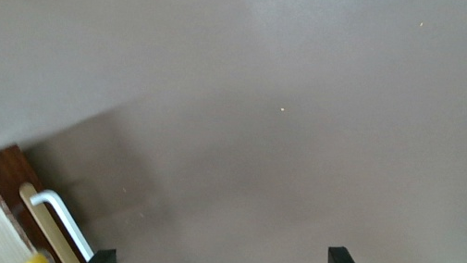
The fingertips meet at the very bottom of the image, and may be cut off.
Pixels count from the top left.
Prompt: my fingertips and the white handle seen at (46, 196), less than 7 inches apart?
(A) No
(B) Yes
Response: A

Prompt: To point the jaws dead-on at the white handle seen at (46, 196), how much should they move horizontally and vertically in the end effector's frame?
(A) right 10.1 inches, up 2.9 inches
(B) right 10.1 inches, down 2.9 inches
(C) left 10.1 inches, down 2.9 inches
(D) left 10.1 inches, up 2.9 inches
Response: C

